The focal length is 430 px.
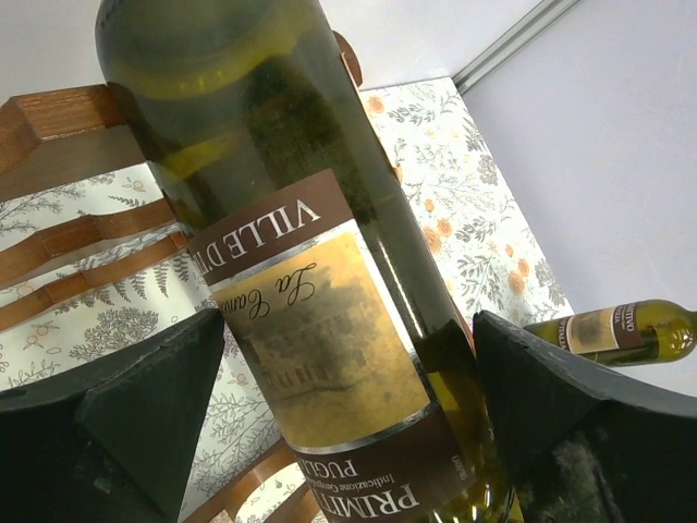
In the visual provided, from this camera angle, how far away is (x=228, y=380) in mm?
388

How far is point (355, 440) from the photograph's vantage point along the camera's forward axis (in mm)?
123

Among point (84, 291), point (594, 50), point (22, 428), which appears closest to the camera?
point (22, 428)

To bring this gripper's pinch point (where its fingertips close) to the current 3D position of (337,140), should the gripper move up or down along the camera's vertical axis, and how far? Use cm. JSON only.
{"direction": "up", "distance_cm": 5.5}

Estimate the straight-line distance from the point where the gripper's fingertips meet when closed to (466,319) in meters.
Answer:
0.467

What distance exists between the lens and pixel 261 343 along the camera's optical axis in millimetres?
127

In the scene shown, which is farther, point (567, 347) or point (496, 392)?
point (567, 347)

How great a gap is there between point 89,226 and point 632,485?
0.813 ft

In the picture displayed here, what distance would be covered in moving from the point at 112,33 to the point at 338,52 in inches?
2.53

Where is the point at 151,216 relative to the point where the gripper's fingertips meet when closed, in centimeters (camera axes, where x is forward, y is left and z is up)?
(11.4, 12.1, 5.0)

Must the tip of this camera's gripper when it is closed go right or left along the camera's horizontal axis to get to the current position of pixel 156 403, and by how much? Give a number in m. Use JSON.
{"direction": "left", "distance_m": 0.043}

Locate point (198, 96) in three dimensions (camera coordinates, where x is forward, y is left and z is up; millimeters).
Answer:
(116, 41, 46)

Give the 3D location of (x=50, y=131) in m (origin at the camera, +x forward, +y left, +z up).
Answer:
(0.126, 0.090, 0.040)

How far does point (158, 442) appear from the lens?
10.0cm

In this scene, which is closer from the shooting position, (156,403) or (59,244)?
(156,403)

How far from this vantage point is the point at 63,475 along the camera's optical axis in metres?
0.067

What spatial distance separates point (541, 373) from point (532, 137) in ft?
2.363

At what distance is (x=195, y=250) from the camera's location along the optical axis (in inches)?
5.18

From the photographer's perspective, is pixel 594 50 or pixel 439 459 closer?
pixel 439 459

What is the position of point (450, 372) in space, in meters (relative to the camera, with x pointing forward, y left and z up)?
(0.130, -0.031, -0.033)

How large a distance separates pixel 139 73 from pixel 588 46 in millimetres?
694

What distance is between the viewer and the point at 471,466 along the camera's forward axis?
126 millimetres

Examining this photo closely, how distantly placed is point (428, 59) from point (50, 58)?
1.606ft

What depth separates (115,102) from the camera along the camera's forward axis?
138 millimetres

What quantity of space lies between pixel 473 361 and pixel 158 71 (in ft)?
0.423

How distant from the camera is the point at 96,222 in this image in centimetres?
22.8

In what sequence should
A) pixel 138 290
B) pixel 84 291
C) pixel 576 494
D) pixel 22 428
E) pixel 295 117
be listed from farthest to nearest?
pixel 138 290, pixel 84 291, pixel 295 117, pixel 576 494, pixel 22 428
